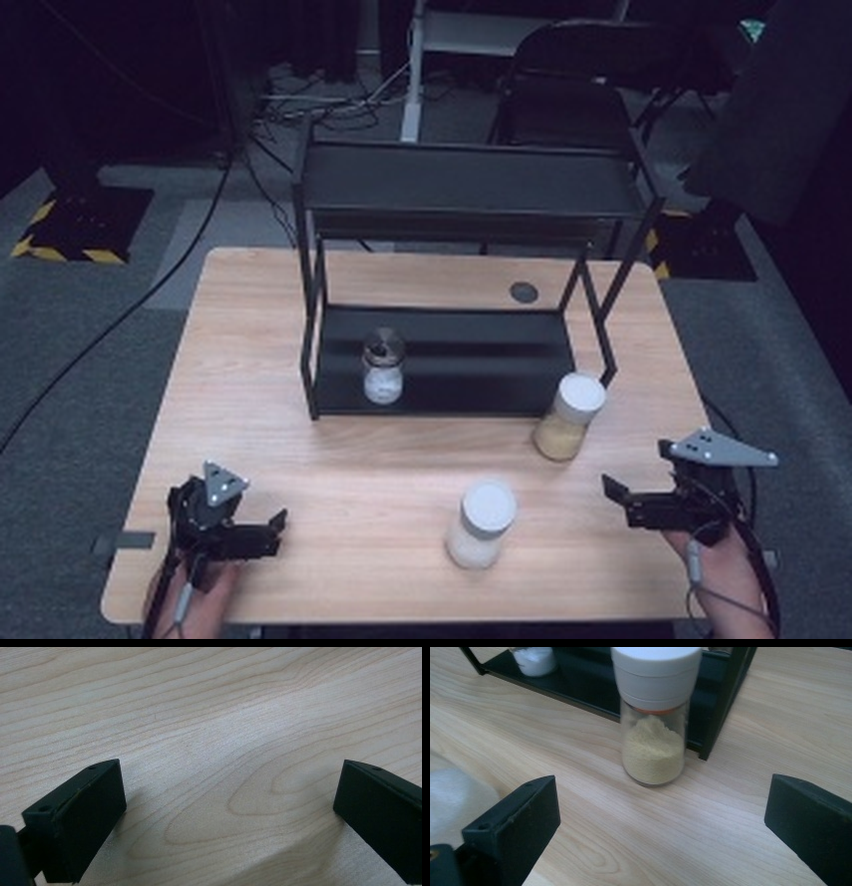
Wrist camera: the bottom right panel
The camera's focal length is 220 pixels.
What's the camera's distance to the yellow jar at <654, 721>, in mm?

Somewhere near 157 mm.

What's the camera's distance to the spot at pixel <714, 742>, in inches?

8.7 in.

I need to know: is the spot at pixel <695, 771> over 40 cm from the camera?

no

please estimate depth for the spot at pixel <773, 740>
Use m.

Its depth is about 0.259 m.

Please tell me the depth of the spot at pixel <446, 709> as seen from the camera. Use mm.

The camera is 307 mm from the spot at pixel <446, 709>.

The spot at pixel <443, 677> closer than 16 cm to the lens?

no

